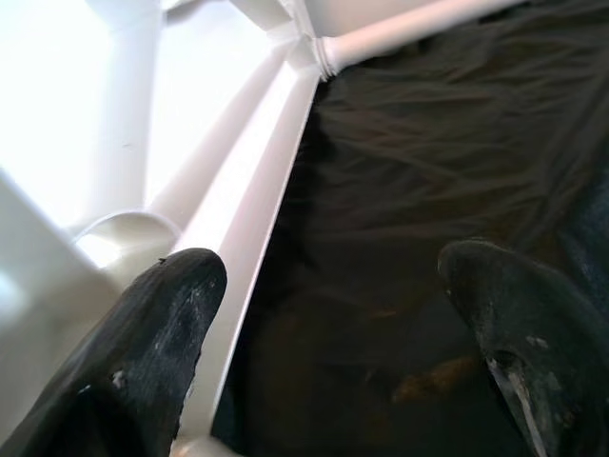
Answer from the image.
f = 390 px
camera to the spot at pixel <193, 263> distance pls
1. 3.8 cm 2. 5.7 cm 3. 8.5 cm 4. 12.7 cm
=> 3. 8.5 cm
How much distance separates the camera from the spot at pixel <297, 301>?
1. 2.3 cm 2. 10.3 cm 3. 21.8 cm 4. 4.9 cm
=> 3. 21.8 cm
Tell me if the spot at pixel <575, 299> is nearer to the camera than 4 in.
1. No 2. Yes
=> 2. Yes
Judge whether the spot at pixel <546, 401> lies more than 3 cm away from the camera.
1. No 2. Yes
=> 2. Yes
